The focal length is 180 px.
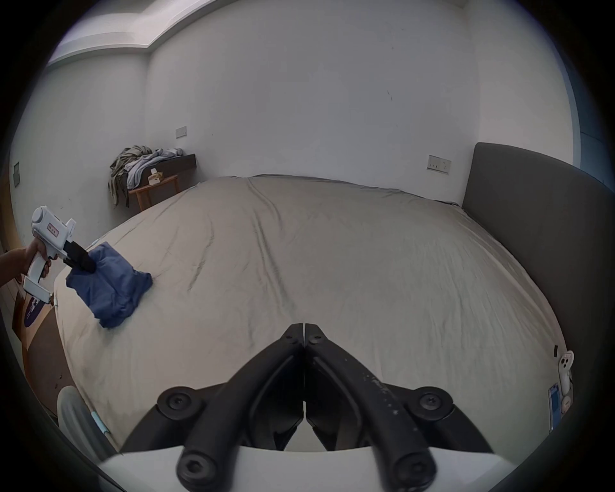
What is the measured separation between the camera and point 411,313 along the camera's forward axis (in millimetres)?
314

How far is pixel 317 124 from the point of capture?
1033mm

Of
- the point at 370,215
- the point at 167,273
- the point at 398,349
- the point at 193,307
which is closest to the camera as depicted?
the point at 398,349

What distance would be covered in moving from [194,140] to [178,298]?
5.361 feet

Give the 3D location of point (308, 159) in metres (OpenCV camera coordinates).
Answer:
(0.008, -0.608, 1.183)

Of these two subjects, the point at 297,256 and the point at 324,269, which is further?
the point at 297,256

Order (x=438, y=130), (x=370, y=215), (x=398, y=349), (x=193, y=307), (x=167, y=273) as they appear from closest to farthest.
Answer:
(x=398, y=349), (x=193, y=307), (x=167, y=273), (x=370, y=215), (x=438, y=130)

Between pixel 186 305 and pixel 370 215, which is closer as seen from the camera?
pixel 186 305

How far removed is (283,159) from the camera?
1223mm

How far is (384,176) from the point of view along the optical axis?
3.625ft

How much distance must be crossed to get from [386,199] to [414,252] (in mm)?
535

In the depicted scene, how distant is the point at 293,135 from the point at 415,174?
88.3 cm

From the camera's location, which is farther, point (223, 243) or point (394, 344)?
point (223, 243)

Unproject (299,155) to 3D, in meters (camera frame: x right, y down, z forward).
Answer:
(-0.058, -0.646, 1.179)

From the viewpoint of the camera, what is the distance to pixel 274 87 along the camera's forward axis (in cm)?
93.8

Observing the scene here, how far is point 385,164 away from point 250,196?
2.888 feet

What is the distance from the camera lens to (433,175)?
3.239ft

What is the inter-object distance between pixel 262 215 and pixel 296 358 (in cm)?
65.0

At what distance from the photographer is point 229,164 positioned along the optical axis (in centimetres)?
133.6

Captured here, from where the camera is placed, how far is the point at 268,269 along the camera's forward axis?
1.372ft

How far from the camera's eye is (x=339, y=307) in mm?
333

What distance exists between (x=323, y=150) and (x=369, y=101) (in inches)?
18.12

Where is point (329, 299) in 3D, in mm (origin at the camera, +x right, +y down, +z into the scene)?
(43, 106, 349)
